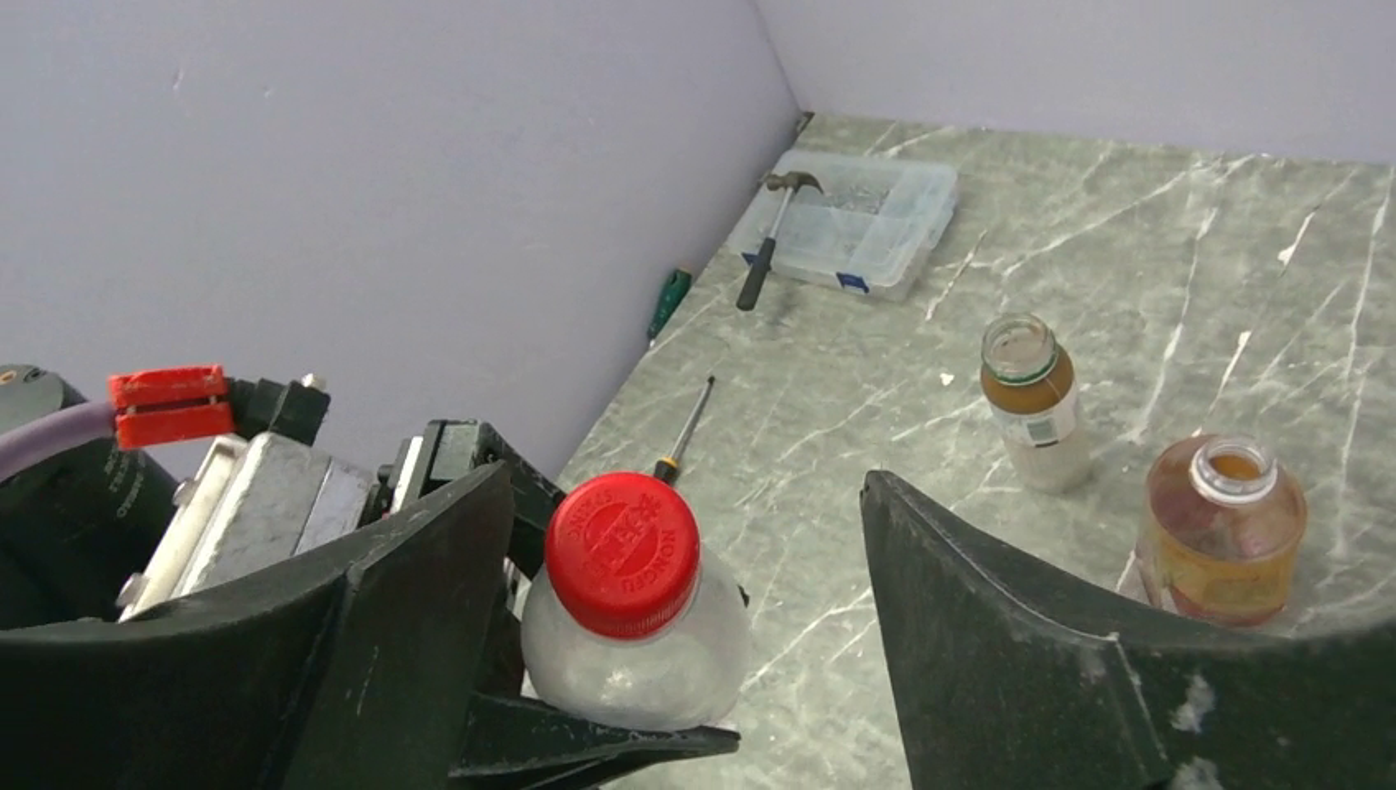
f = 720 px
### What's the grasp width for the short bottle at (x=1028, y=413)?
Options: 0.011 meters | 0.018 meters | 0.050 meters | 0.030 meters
0.050 meters

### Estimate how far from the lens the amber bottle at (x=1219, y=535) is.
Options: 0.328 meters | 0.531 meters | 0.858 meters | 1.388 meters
0.328 meters

